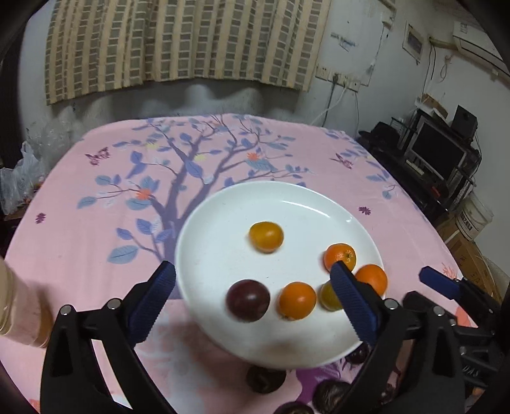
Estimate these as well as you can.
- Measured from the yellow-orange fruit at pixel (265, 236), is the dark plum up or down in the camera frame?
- down
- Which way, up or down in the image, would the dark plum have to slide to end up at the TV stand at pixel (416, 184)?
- up
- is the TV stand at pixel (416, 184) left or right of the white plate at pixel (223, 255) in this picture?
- right
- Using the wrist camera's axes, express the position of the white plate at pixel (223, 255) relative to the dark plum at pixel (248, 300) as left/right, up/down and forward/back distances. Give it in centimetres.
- 3.1 cm to the left, 2.4 cm up and 7.1 cm forward
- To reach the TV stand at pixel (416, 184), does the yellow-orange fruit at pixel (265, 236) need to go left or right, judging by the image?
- right
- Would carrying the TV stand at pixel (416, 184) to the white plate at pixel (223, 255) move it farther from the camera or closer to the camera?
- closer
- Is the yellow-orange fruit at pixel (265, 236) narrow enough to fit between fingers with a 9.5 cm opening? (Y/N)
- Y
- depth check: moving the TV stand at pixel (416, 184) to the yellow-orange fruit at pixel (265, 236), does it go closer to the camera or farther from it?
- closer
